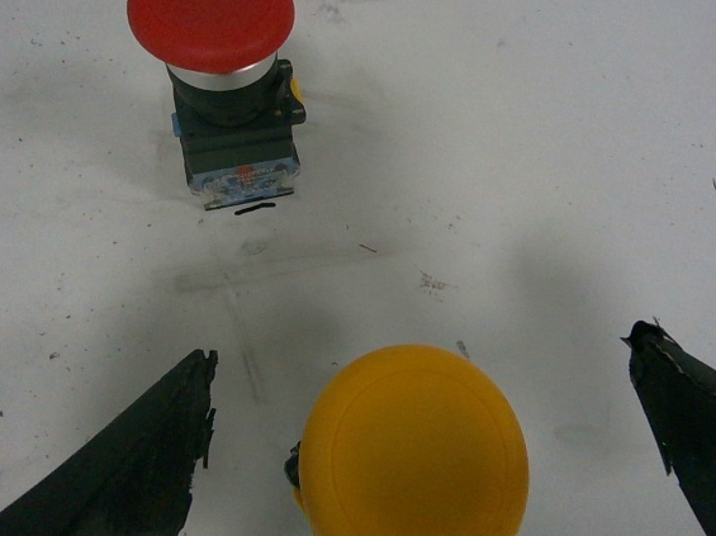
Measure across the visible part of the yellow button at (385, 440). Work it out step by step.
Real span: about 3.8 cm
Edge pixels: (302, 440), (524, 440)
Span in the image = 524 - 302 = 222 px
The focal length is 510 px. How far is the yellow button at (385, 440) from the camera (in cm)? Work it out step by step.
Depth = focal length * real span / span in the image = 510 * 3.8 / 222 = 8.7 cm
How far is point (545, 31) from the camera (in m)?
0.237
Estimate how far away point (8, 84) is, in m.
0.193
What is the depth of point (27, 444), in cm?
14.4
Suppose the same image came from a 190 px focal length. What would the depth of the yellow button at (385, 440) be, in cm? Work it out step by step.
Depth = focal length * real span / span in the image = 190 * 3.8 / 222 = 3.3 cm
